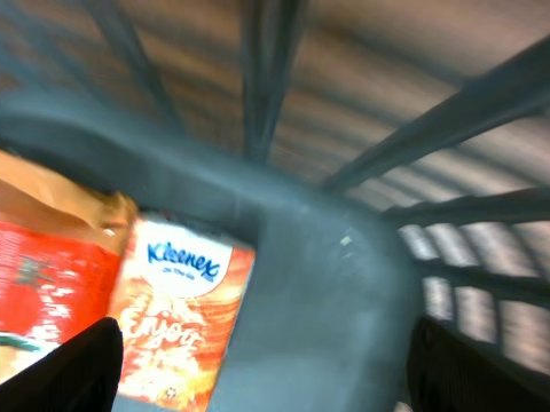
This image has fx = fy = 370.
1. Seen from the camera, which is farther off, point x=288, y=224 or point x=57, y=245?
point x=288, y=224
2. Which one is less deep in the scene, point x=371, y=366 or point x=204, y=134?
point x=204, y=134
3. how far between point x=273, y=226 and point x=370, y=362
roughly 0.084 m
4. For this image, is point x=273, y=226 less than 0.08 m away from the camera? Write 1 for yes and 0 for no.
0
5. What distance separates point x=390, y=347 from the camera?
roughly 0.189 m
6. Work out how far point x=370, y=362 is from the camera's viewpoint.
roughly 0.188 m
